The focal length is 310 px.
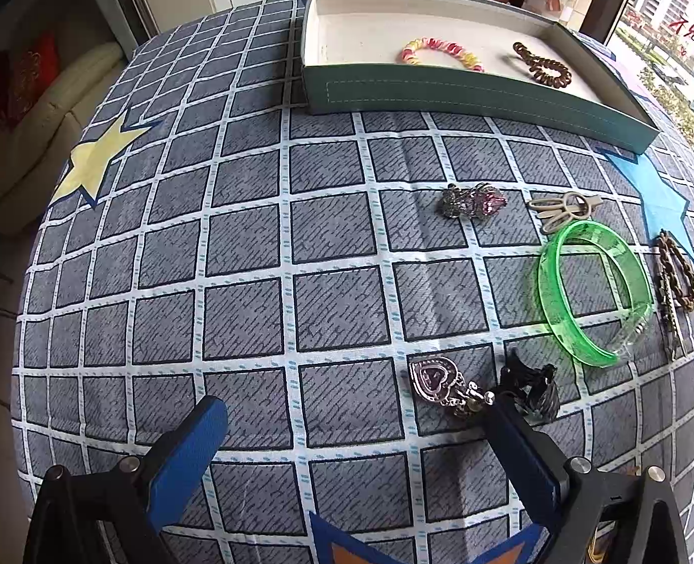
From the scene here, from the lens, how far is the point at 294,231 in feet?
0.468

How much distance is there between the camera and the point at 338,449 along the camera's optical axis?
4.21 inches

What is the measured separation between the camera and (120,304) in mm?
135

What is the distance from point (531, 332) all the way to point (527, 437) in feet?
0.198

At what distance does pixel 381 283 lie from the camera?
131mm

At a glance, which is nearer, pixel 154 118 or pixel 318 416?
pixel 318 416

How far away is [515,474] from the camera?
0.072 m

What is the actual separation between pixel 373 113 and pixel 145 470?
0.204m

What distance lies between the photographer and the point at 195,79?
0.684ft

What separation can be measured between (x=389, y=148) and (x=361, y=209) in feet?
0.148

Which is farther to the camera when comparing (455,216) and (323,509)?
(455,216)

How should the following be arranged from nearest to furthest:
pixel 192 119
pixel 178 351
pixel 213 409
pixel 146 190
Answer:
pixel 213 409 < pixel 178 351 < pixel 146 190 < pixel 192 119

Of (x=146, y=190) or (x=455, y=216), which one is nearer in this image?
(x=455, y=216)

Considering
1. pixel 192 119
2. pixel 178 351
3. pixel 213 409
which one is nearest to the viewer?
pixel 213 409

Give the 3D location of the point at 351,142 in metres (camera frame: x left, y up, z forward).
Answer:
(-0.002, 0.079, 0.163)

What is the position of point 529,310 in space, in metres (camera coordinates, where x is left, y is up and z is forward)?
(-0.083, -0.011, 0.124)

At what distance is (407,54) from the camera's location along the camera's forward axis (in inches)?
7.23

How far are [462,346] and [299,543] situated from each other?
108 millimetres

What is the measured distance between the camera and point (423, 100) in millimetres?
163

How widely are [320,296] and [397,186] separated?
6.7 cm

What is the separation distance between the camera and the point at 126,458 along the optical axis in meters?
0.060

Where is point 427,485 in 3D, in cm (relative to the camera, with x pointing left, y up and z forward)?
(-3.1, -7.9, 9.9)

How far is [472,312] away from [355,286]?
5.2 cm
